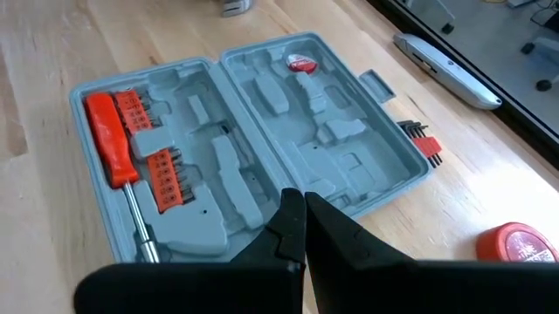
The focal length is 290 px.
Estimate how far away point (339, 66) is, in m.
0.310
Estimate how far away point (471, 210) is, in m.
0.262
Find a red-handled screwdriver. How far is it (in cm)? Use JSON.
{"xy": [112, 138], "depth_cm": 22.4}
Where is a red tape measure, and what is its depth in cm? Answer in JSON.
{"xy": [520, 244], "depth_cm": 22.8}
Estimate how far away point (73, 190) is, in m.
0.213
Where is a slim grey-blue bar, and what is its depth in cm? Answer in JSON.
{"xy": [445, 61], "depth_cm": 35.0}
